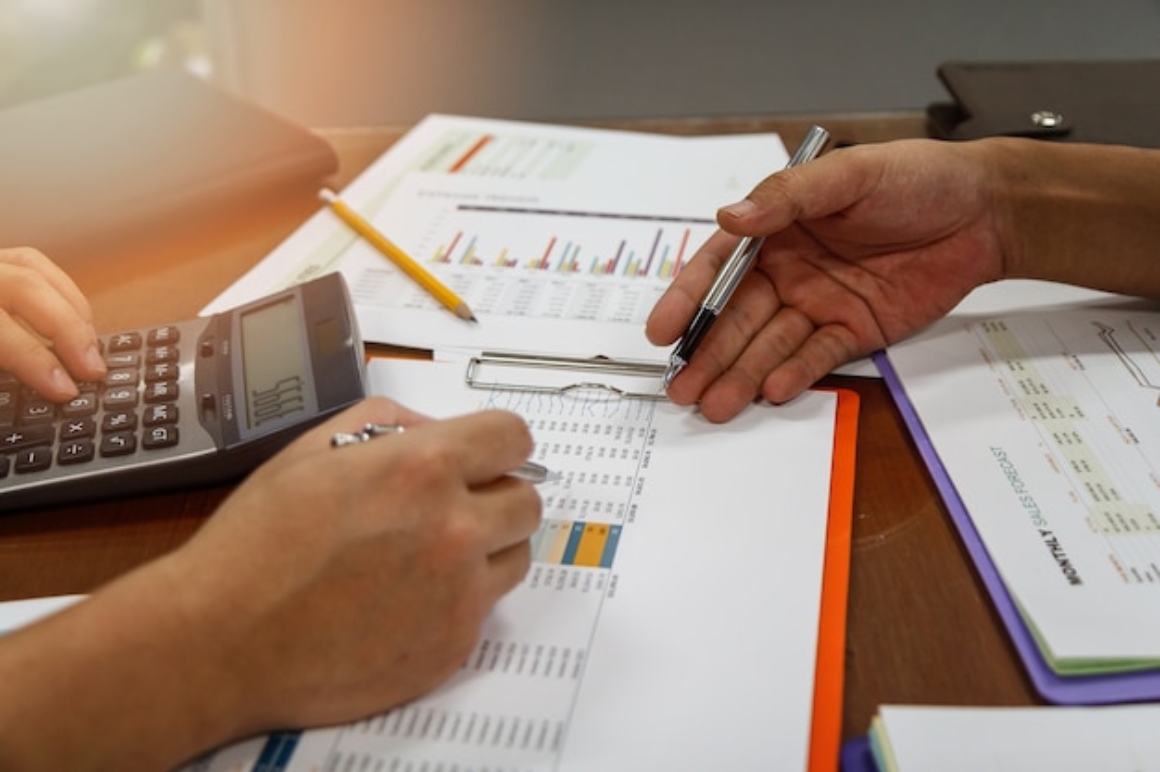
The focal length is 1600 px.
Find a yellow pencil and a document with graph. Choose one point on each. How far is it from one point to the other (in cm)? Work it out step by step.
Yellow pencil: at (397, 256), depth ≈ 79.9 cm
Document with graph: at (523, 232), depth ≈ 82.8 cm
Offset in the image plane ≈ 6.4 cm
Depth offset = 82.8 − 79.9 = 2.9 cm
Distance = √(offset in the image plane² + depth offset²) = √(6.4² + 2.9²) = 7.0 cm
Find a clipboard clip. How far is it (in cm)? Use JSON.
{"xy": [567, 376], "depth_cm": 70.7}
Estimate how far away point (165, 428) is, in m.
0.648
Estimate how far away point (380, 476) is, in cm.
55.6
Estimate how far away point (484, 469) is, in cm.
57.2
